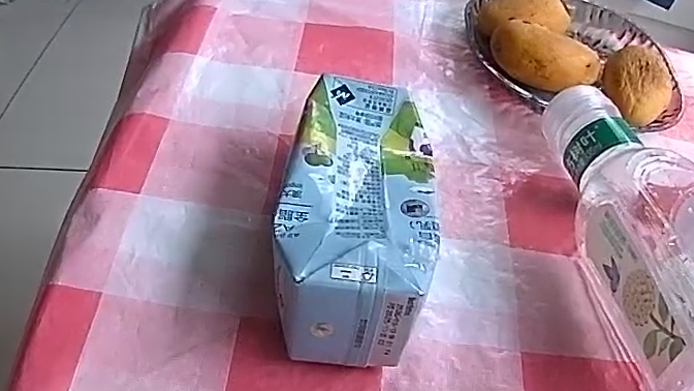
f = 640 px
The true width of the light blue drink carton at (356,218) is 6.0 cm.
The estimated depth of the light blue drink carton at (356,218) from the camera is 23.0 cm.
